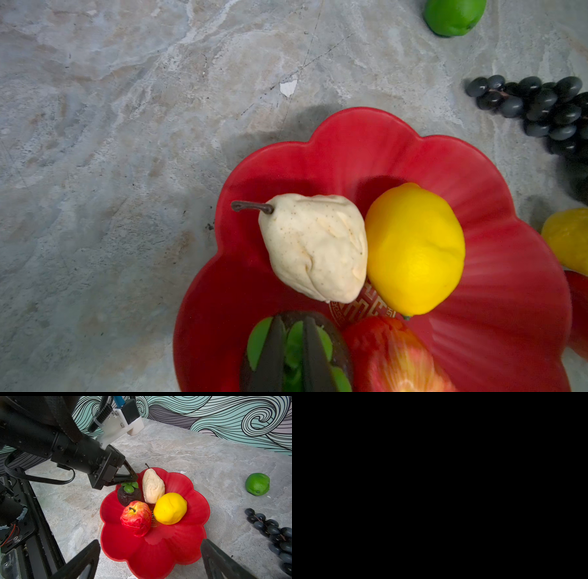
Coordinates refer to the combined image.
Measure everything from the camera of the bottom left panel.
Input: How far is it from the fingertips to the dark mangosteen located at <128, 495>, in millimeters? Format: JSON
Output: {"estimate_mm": 163}
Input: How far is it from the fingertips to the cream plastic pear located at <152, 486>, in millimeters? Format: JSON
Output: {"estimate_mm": 176}
